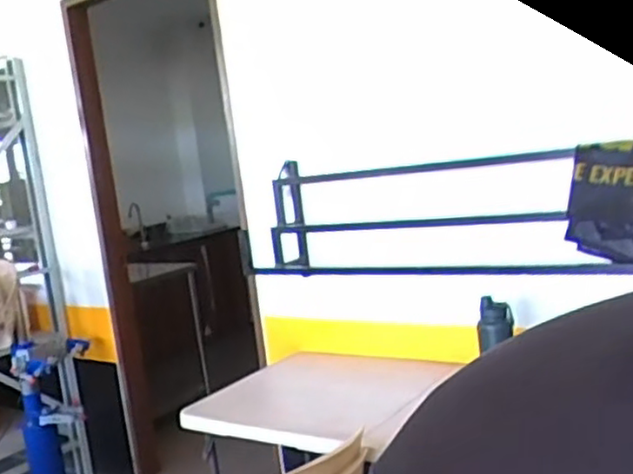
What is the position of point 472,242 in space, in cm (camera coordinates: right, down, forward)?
(39.1, 1.4, 172.1)

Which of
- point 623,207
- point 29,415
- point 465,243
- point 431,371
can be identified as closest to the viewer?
point 623,207

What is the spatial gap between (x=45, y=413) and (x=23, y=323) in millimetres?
370

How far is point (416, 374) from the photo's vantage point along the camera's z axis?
190.7 cm

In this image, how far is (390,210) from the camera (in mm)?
1836

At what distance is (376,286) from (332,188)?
0.304 metres

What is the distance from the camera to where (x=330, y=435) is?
5.219ft

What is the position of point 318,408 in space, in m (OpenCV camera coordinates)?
(0.005, 0.423, 1.685)

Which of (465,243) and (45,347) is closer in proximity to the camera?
(465,243)

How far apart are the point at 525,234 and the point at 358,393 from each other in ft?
1.880

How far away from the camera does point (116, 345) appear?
283.0 centimetres

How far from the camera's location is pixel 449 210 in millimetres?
1719

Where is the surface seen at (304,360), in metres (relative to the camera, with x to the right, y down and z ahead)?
(-0.036, 0.383, 2.112)

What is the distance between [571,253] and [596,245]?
0.061 meters

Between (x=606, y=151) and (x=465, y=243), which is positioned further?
(x=465, y=243)

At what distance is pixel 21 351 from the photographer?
2.562 m

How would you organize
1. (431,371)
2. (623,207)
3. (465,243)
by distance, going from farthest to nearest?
1. (431,371)
2. (465,243)
3. (623,207)

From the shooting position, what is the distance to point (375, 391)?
176.2 centimetres

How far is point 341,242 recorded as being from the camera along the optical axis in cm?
190.7

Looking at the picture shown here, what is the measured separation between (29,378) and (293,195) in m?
1.318

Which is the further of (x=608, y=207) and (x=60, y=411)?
(x=60, y=411)

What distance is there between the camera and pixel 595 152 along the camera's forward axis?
62.08 inches

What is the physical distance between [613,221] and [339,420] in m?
0.782
